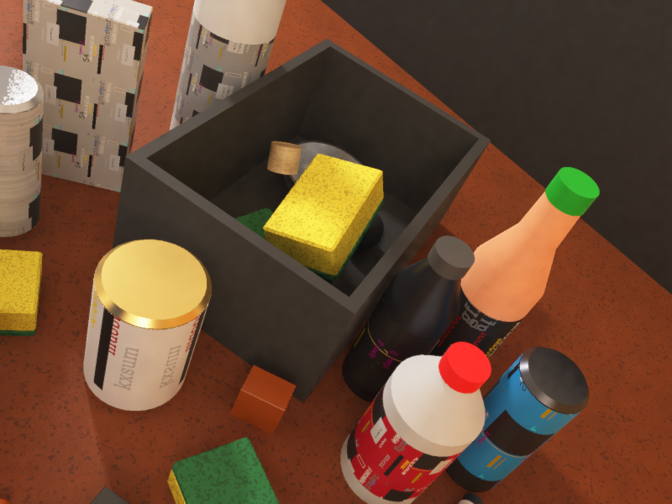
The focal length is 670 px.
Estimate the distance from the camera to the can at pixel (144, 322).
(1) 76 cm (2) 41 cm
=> (2) 41 cm
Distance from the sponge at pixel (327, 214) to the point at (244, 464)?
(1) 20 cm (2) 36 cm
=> (1) 20 cm
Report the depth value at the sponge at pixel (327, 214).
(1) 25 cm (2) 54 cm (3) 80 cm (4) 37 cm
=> (2) 54 cm
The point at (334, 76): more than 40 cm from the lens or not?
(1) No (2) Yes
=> (2) Yes
